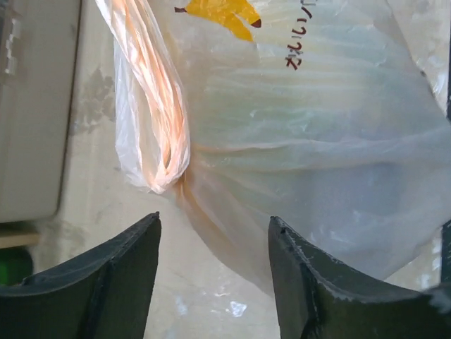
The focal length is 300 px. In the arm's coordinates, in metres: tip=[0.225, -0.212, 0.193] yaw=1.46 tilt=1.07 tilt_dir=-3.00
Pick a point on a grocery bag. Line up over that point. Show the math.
Grocery bag: at (282, 123)
Where the gripper would land: (218, 221)
Error right in the picture ≈ 0.030 m
Error up in the picture ≈ 0.053 m
Picture right, in the arm's axes = (cos(yaw), sin(yaw)) = (cos(1.46), sin(1.46)) = (0.111, 0.994)
Picture up, in the arm's axes = (-sin(yaw), cos(yaw)) = (-0.994, 0.111)
Move = error right * picture right + error up * picture up = 0.030 * (0.111, 0.994) + 0.053 * (-0.994, 0.111) = (-0.049, 0.036) m
New position = tip + move = (0.225, -0.212) + (-0.049, 0.036) = (0.176, -0.176) m
Length of the move = sqrt((-0.049)^2 + 0.036^2) = 0.061 m
Lined up before moving (within 0.02 m)? 0.061 >= 0.02, so no
